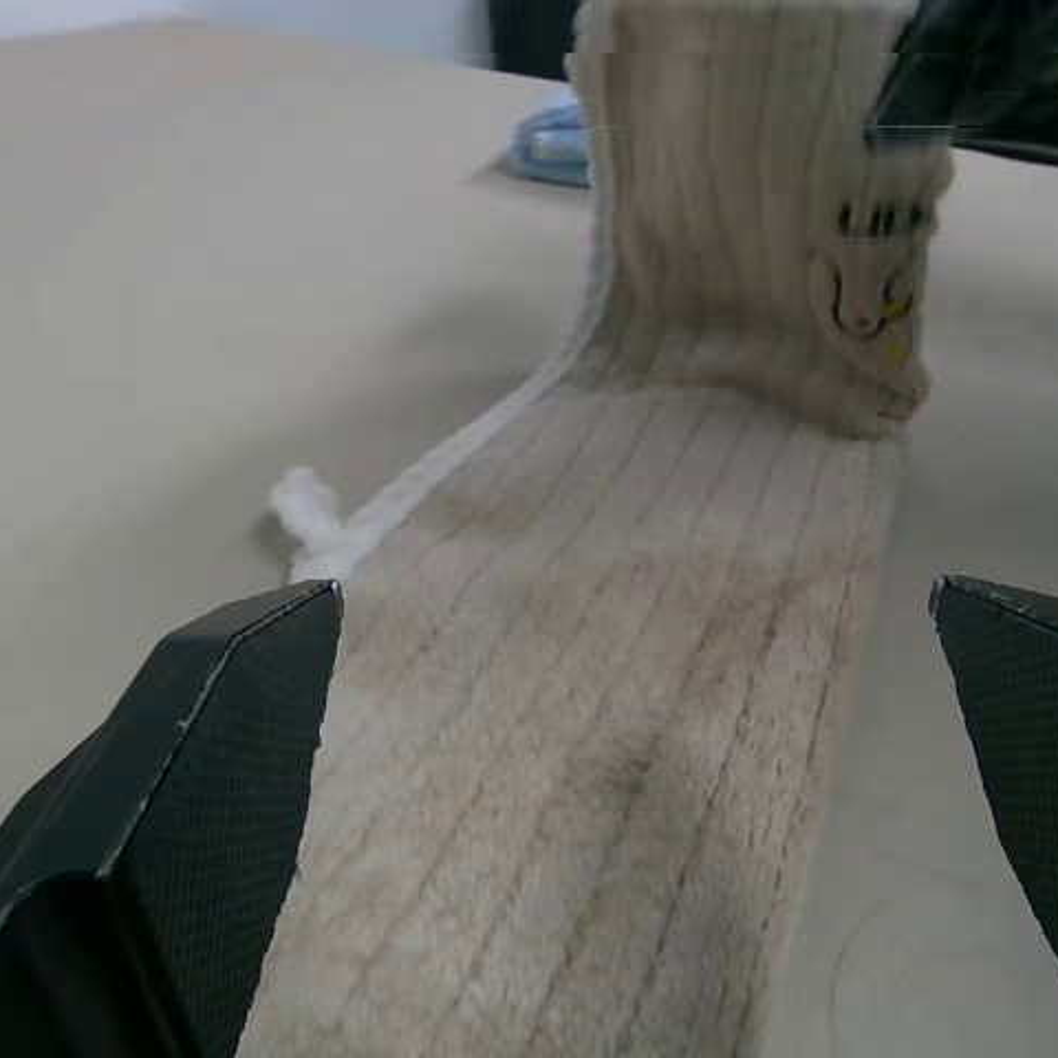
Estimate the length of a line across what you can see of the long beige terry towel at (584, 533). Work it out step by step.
Actual span ≈ 14.4 cm
Opposite edges: (278, 501), (876, 564)
Apparent span = √((876 - 278)² + (564 - 501)²) = 601 px
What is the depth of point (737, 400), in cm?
26.0
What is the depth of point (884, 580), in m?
0.200
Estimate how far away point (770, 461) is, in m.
0.237
